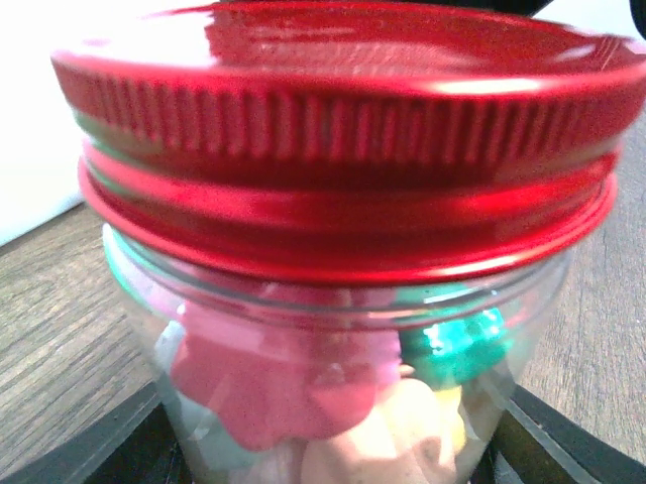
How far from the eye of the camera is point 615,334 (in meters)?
0.159

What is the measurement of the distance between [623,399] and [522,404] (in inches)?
3.93

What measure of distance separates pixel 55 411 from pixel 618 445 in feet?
0.595

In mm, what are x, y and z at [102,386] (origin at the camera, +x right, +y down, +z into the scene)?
(-78, 49, 136)

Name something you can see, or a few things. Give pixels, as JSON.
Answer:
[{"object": "jar", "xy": [505, 334]}]

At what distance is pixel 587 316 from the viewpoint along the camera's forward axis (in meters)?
0.167

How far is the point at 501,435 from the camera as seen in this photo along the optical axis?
0.074 metres

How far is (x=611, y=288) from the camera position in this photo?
181 millimetres

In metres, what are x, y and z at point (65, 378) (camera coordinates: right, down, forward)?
(-0.092, 0.047, 0.137)

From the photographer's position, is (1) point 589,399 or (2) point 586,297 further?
(2) point 586,297

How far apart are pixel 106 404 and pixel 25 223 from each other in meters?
0.127

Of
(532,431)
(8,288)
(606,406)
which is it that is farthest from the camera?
(8,288)

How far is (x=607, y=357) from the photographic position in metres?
0.150

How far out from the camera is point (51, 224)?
0.209 meters

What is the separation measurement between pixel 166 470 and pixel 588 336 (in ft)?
0.525

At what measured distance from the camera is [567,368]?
146 millimetres

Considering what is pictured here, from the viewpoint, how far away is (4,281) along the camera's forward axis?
175mm

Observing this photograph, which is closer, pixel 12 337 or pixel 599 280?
pixel 12 337
